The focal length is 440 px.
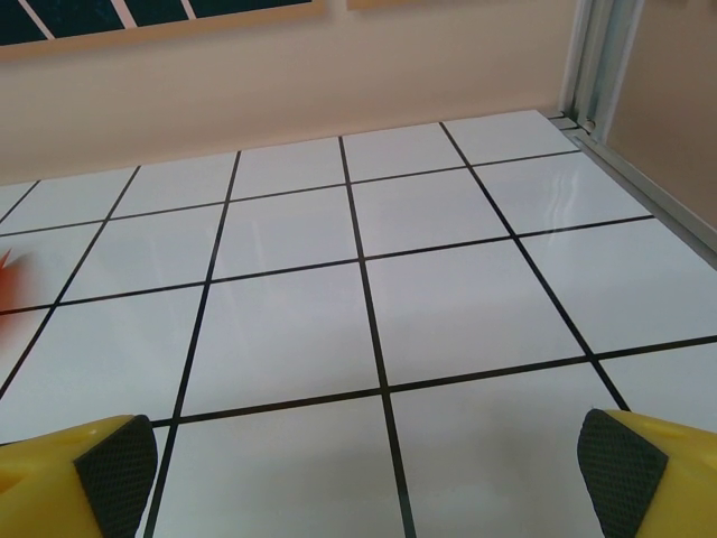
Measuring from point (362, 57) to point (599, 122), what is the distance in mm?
249

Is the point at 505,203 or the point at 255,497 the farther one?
the point at 505,203

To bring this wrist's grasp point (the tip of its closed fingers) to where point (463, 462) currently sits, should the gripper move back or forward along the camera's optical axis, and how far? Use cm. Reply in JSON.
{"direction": "forward", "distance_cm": 8.7}

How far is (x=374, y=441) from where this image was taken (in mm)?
191

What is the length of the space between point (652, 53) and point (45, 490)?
491mm

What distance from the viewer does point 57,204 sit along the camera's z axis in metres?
0.390

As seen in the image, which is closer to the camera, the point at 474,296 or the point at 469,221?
the point at 474,296

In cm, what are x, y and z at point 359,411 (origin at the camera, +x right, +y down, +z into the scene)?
(0.0, 6.3, 20.3)

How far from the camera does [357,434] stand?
0.194 meters

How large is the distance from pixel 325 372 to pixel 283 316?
0.049 m

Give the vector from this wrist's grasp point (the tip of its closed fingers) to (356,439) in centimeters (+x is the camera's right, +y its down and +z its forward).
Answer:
(-0.3, 3.8, 9.9)

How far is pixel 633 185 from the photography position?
1.089 feet

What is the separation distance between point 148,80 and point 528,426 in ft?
1.427

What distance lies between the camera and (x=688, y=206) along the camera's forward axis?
0.334m

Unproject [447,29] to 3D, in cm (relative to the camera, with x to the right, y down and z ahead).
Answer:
(8.6, -23.4, 42.1)

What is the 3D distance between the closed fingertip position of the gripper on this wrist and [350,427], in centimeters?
11.0

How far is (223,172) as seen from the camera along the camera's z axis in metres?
0.404

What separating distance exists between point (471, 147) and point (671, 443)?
35.1 centimetres

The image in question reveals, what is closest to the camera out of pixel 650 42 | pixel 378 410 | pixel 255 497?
pixel 255 497

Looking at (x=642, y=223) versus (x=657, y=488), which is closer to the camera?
(x=657, y=488)

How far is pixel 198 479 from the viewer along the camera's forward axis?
0.610ft

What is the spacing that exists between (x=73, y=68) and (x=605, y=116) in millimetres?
514

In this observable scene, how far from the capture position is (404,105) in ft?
1.501

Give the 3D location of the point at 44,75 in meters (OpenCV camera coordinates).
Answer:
(-0.291, -0.183, 0.406)

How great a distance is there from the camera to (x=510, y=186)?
33.6 centimetres

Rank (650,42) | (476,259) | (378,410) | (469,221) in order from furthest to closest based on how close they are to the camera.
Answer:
(650,42) > (469,221) > (476,259) > (378,410)

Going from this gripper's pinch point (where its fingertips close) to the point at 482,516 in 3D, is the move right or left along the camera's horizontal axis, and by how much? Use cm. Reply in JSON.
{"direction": "right", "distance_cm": 4.4}
